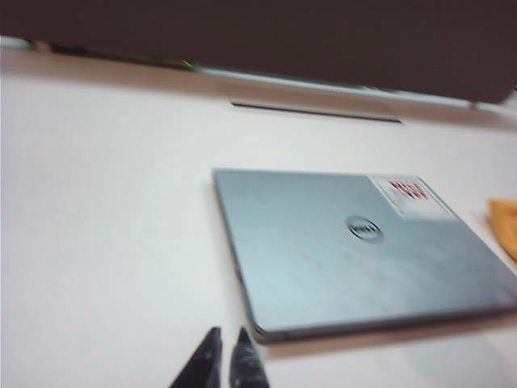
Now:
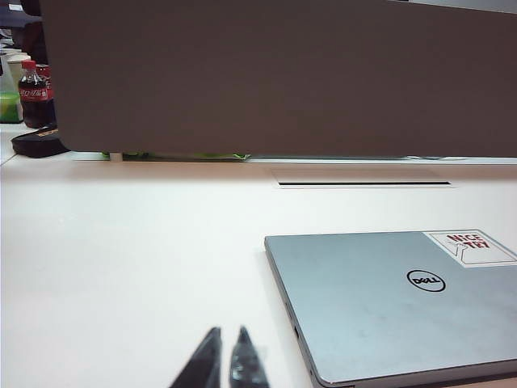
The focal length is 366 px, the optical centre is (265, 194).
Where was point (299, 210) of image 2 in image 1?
[251, 139]
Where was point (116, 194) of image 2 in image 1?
[43, 97]
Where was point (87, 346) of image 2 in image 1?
[14, 282]
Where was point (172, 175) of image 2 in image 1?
[111, 79]
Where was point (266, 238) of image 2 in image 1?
[213, 170]
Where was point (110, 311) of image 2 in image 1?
[39, 243]
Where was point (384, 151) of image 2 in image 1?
[344, 79]
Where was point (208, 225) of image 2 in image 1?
[151, 147]
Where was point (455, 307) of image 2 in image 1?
[386, 257]
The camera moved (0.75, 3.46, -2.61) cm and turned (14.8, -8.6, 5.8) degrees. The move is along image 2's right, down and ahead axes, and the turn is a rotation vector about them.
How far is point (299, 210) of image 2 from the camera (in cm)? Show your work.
Same point in image 1: (251, 139)
Lens distortion: small
Corrected for the turn = (251, 139) rotated by (-14.8, 8.6, -5.8) degrees = (306, 233)
Parallax in y = 233 - 210 = 23 px
Pixels from centre = 233 - 194 = 39 px
Depth = (focal length * move down - pixels from centre * move ahead) / parallax = (366 * 3.46 - 39 * (-2.61)) / 23 = (1266.36 - (-101.79)) / 23 = 1368.15 / 23 = 59.5 cm
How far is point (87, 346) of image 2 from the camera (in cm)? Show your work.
Same point in image 1: (14, 282)
Lens distortion: small
Corrected for the turn = (14, 282) rotated by (-14.8, 8.6, -5.8) degrees = (81, 402)
Parallax in y = 402 - 346 = 56 px
Pixels from centre = 402 - 194 = 208 px
Depth = (focal length * move down - pixels from centre * move ahead) / parallax = (366 * 3.46 - 208 * (-2.61)) / 56 = (1266.36 - (-542.88)) / 56 = 1809.24 / 56 = 32.3 cm
